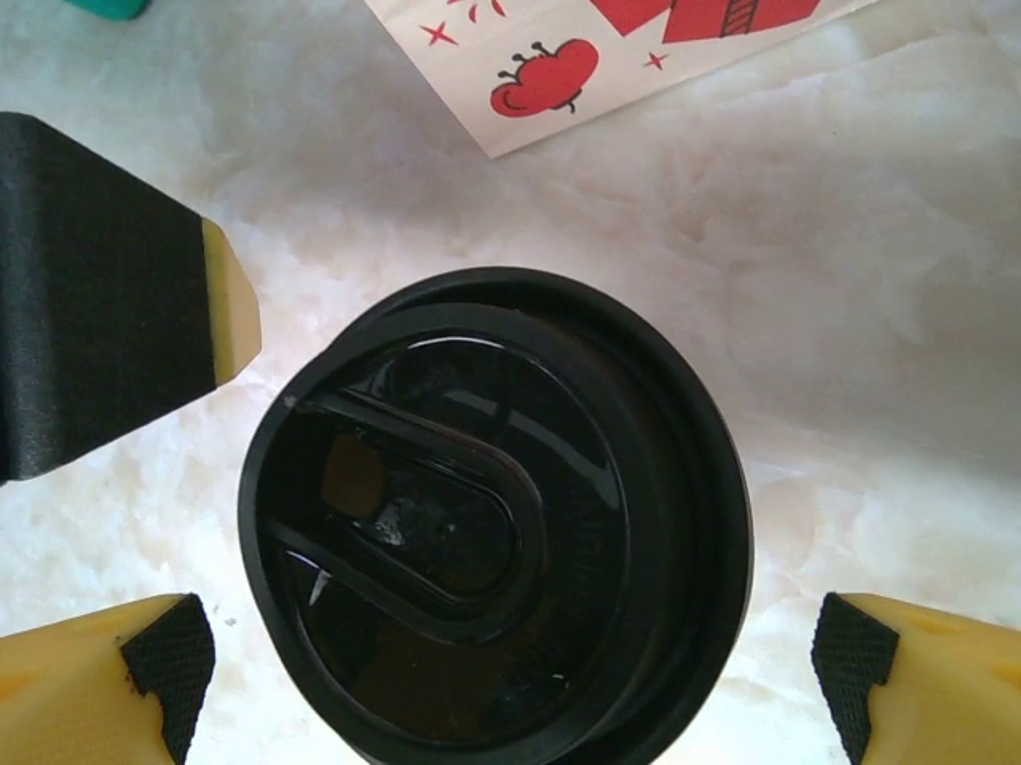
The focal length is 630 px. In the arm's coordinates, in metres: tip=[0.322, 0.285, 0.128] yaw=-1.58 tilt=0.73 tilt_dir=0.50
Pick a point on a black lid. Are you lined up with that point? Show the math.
Black lid: pixel (495, 518)
Going straight down, the gripper lands at: (535, 616)
Error right in the image ≈ -0.007 m
Error up in the image ≈ 0.016 m
Image right, in the arm's axes = (cos(yaw), sin(yaw)) = (cos(-1.58), sin(-1.58)) = (-0.009, -1.000)
Image up, in the arm's axes = (-sin(yaw), cos(yaw)) = (1.000, -0.009)
Move = error right · image right + error up · image up = -0.007 · (-0.009, -1.000) + 0.016 · (1.000, -0.009) = (0.016, 0.007) m
Goal = tip + move = (0.322, 0.285) + (0.016, 0.007) = (0.338, 0.292) m
Distance to move = √(0.016² + 0.007²) = 0.017 m
Lined up (within 0.02 m)? 0.017 < 0.02, so yes
